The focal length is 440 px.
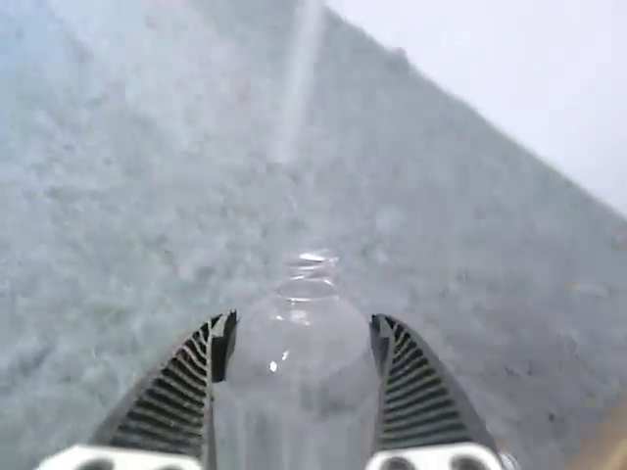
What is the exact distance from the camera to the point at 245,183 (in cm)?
31.7

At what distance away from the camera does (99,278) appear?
255 millimetres

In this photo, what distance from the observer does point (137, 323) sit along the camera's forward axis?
0.798 ft

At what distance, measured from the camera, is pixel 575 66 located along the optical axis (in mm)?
405

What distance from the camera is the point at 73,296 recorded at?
247mm

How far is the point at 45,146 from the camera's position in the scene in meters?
0.309

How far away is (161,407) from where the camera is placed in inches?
3.40

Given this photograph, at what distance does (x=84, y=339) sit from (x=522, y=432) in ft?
0.793

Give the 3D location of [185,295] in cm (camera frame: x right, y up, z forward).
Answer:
(-7.9, -3.5, 25.7)

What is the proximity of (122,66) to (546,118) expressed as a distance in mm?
397

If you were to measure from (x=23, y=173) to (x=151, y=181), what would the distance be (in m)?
0.081

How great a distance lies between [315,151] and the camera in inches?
14.01

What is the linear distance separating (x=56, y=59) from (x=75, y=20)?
0.065 metres

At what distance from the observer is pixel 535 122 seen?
44.7cm

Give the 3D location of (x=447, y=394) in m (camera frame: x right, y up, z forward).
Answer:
(0.027, -0.034, 0.094)

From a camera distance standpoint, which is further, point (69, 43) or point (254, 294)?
point (69, 43)

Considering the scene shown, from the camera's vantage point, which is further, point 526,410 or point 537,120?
point 537,120

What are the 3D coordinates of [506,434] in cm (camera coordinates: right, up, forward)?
(10.0, -10.8, 24.1)

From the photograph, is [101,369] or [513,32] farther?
[513,32]

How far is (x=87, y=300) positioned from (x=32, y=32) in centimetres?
28.5

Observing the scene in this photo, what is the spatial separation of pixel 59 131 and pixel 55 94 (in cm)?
4.4
